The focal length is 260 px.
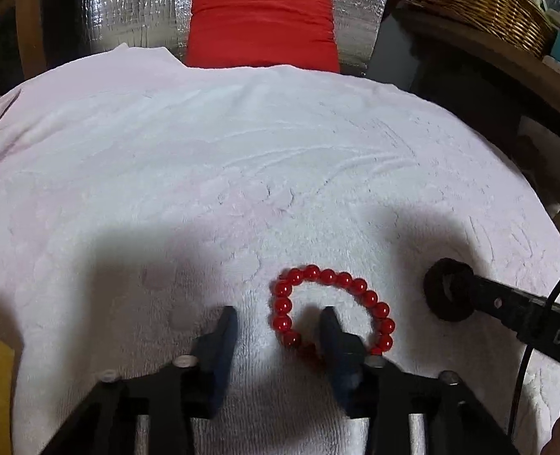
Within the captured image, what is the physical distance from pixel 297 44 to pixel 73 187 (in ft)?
1.99

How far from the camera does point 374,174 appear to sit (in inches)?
8.38

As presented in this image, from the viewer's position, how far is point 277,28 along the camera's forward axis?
516 mm

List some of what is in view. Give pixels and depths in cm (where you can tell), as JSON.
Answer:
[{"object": "red bead bracelet", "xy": [335, 290]}, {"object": "red cushion", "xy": [262, 23]}, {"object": "pale pink towel", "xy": [234, 161], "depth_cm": 20.4}]

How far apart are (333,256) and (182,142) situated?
172 millimetres

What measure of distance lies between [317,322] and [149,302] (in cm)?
9.0

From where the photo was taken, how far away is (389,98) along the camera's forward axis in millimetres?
414

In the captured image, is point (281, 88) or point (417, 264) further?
point (281, 88)

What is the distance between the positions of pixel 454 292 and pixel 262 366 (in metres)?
0.13

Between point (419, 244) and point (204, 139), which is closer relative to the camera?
point (419, 244)

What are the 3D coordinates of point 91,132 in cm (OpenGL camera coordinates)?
(-24.4, 13.0, -25.3)

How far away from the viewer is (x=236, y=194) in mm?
178

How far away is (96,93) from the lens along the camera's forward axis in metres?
0.31

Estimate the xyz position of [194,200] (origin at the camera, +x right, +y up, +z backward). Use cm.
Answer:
(-5.9, 1.9, -17.1)

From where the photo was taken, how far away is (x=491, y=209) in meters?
0.23

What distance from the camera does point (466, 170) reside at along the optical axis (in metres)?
0.27

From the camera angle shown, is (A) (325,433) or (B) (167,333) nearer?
(A) (325,433)

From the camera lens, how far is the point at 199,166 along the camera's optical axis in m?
0.20
